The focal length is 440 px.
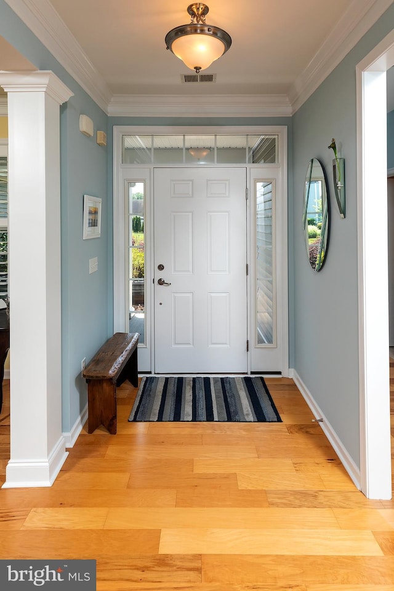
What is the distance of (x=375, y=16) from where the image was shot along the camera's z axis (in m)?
2.13

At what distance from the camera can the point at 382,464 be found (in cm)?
230

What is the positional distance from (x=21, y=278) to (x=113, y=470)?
1.23 meters

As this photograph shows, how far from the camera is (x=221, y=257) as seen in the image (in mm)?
4227

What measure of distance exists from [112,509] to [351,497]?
1.23 metres

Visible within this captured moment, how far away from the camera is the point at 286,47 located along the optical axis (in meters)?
2.95

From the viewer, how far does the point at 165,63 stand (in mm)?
3176

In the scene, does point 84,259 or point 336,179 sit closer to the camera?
point 336,179

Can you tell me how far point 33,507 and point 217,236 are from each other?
9.04ft

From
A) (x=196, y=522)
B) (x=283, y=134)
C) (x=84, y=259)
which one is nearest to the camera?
(x=196, y=522)

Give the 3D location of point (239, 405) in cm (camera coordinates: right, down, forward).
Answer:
(35, 89, 360)

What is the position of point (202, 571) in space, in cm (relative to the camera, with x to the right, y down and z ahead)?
(2, 112, 179)

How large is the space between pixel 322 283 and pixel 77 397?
189cm

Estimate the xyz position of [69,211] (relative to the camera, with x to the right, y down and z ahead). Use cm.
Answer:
(-81, -53, 281)

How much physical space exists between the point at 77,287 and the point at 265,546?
197 centimetres

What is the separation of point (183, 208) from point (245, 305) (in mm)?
1097

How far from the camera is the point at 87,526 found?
81.9 inches

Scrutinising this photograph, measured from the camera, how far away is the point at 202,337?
427cm

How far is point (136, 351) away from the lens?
4066 millimetres

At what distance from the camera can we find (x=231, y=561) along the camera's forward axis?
1852mm

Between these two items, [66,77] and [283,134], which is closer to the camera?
[66,77]

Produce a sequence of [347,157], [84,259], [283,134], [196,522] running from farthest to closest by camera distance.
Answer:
1. [283,134]
2. [84,259]
3. [347,157]
4. [196,522]

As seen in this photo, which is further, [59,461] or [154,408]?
[154,408]
